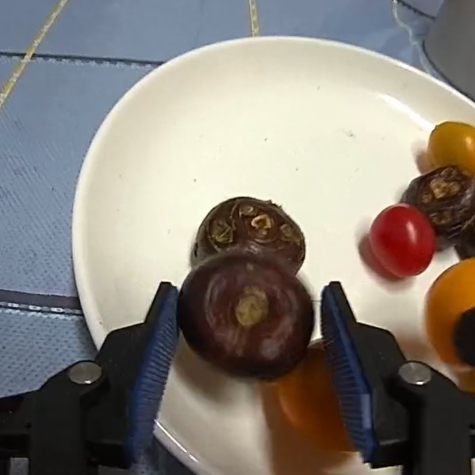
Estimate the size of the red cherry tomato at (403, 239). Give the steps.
Actual size ≈ 2.8 cm
Edge pixels: (379, 264), (426, 217)
Size in the image = √((426 − 379)² + (264 − 217)²) = 66 px
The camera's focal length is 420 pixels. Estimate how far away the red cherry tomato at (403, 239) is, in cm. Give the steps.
Distance = focal length × actual size / size in the image = 420 × 2.8 / 66 = 17.8 cm
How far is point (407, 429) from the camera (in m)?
0.07
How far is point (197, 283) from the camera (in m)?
0.12
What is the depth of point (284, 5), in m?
0.35
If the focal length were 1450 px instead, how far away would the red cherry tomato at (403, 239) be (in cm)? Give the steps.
Distance = focal length × actual size / size in the image = 1450 × 2.8 / 66 = 61.5 cm
